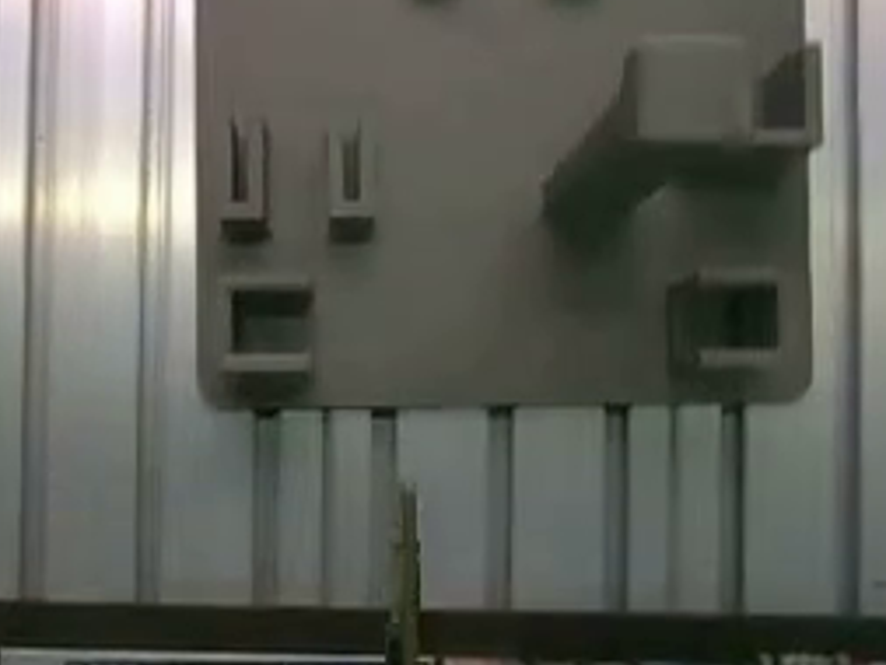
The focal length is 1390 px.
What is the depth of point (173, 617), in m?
0.46
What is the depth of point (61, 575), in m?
0.47
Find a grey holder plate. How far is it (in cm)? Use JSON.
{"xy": [513, 68], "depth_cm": 47.1}
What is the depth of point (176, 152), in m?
0.48
